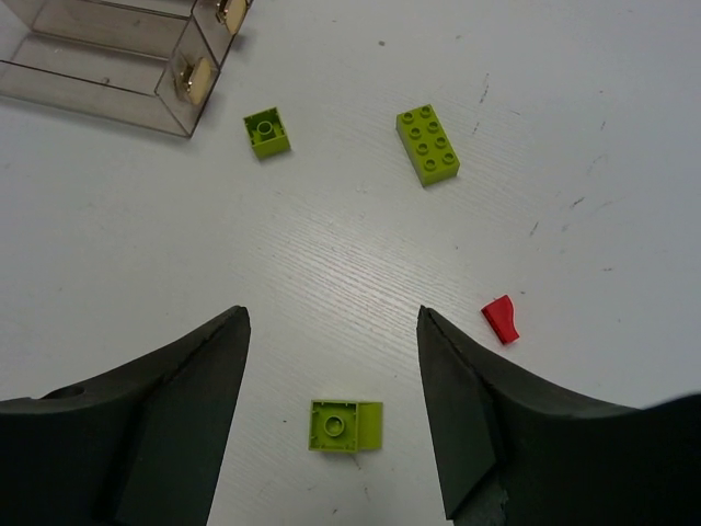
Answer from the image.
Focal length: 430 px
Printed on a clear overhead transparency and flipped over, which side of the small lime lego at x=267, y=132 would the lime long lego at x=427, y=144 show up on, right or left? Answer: left
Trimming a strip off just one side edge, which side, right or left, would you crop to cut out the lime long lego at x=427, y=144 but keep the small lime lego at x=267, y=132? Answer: right
